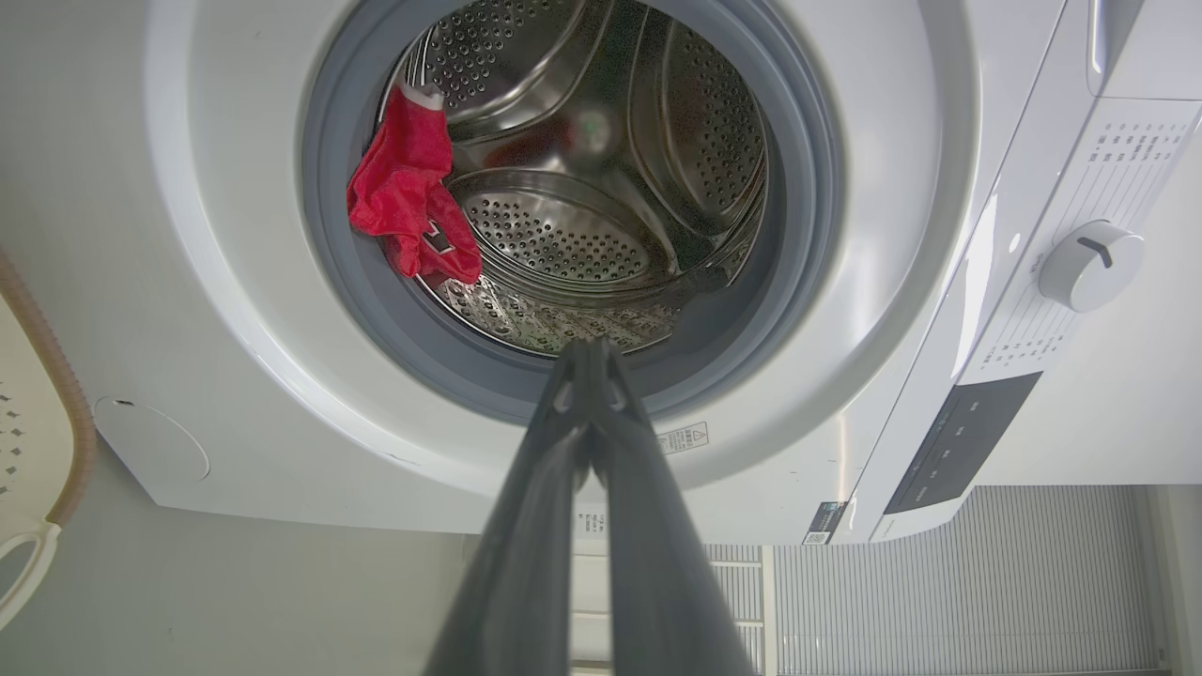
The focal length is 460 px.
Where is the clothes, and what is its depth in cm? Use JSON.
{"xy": [403, 188], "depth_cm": 36.4}
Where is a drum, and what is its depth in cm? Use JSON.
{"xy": [582, 235], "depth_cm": 73.2}
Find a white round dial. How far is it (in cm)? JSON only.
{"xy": [1088, 267], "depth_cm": 27.3}
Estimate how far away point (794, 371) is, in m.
0.359
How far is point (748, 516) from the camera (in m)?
0.429
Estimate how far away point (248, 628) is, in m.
0.644
